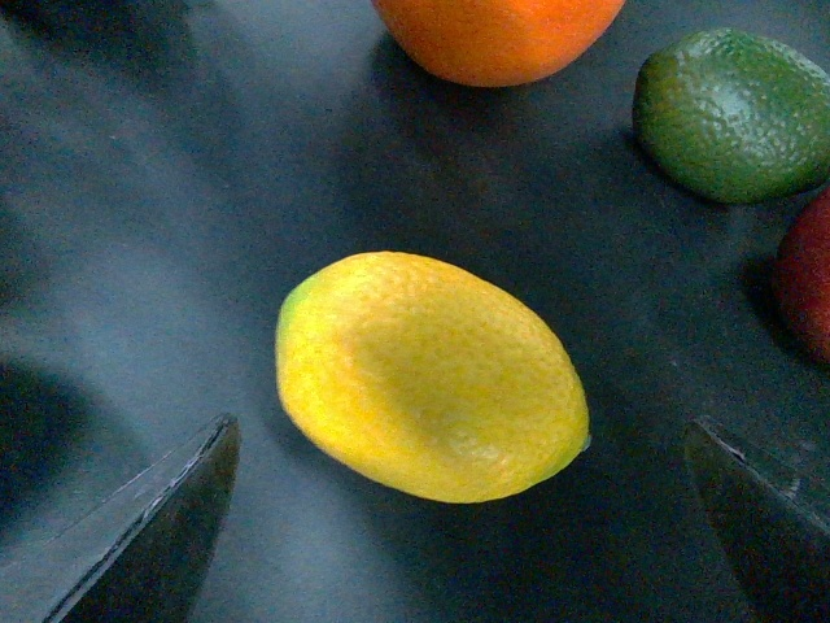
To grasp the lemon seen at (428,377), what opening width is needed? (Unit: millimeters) 56 millimeters
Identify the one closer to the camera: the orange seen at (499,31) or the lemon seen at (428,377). the lemon
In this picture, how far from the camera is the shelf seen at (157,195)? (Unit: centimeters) 17.5 centimeters
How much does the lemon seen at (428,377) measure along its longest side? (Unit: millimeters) 83 millimeters
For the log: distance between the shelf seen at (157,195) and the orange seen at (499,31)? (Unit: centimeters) 12.7 centimeters
